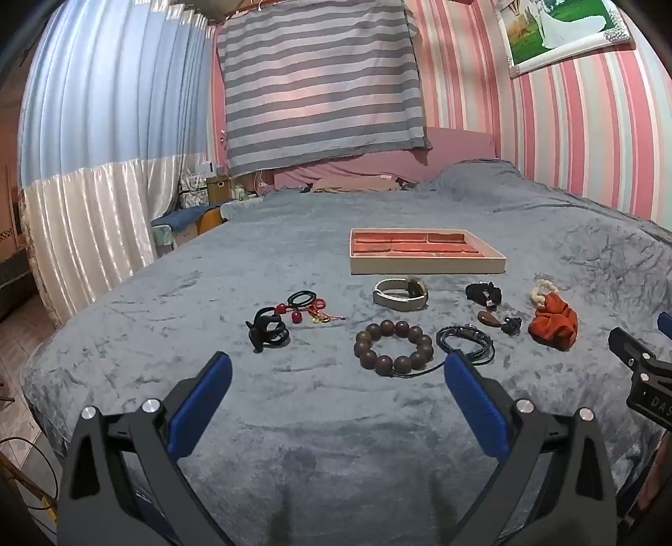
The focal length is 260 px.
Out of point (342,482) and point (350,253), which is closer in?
point (342,482)
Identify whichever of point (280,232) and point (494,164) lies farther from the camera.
point (494,164)
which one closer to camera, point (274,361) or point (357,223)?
point (274,361)
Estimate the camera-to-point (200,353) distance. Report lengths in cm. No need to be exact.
29
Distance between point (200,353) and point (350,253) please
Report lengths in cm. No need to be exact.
33
